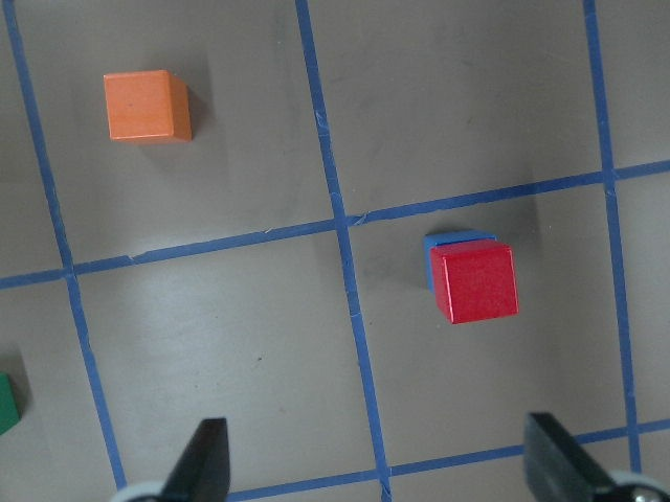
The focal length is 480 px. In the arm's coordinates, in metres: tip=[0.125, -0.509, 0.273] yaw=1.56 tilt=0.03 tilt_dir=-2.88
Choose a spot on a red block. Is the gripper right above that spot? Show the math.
Red block: pixel (473, 272)
Where the gripper would land: (354, 295)
Gap right in the image ≈ 0.081 m
Gap up in the image ≈ 0.031 m
Image right, in the arm's axes = (cos(yaw), sin(yaw)) = (cos(1.56), sin(1.56)) = (0.011, 1.000)
Image up, in the arm's axes = (-sin(yaw), cos(yaw)) = (-1.000, 0.011)
Move = gap right * image right + gap up * image up = 0.081 * (0.011, 1.000) + 0.031 * (-1.000, 0.011) = (-0.030, 0.081) m
Target = tip + move = (0.125, -0.509) + (-0.030, 0.081) = (0.095, -0.428) m
Distance to move = sqrt((-0.030)^2 + 0.081^2) = 0.086 m
Lined up (within 0.02 m)? 0.086 >= 0.02, so no
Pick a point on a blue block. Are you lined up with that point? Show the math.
Blue block: pixel (452, 237)
Where the gripper would land: (354, 295)
Gap right in the image ≈ 0.079 m
Gap up in the image ≈ 0.053 m
Image right, in the arm's axes = (cos(yaw), sin(yaw)) = (cos(1.56), sin(1.56)) = (0.011, 1.000)
Image up, in the arm's axes = (-sin(yaw), cos(yaw)) = (-1.000, 0.011)
Move = gap right * image right + gap up * image up = 0.079 * (0.011, 1.000) + 0.053 * (-1.000, 0.011) = (-0.052, 0.080) m
Target = tip + move = (0.125, -0.509) + (-0.052, 0.080) = (0.073, -0.429) m
Distance to move = sqrt((-0.052)^2 + 0.080^2) = 0.095 m
Lined up (within 0.02 m)? 0.095 >= 0.02, so no
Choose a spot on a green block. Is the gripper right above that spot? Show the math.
Green block: pixel (7, 407)
Where the gripper would land: (354, 295)
Gap right in the image ≈ -0.318 m
Gap up in the image ≈ -0.097 m
Image right, in the arm's axes = (cos(yaw), sin(yaw)) = (cos(1.56), sin(1.56)) = (0.011, 1.000)
Image up, in the arm's axes = (-sin(yaw), cos(yaw)) = (-1.000, 0.011)
Move = gap right * image right + gap up * image up = -0.318 * (0.011, 1.000) + (-0.097) * (-1.000, 0.011) = (0.094, -0.319) m
Target = tip + move = (0.125, -0.509) + (0.094, -0.319) = (0.219, -0.828) m
Distance to move = sqrt(0.094^2 + (-0.319)^2) = 0.333 m
Lined up (within 0.02 m)? 0.333 >= 0.02, so no
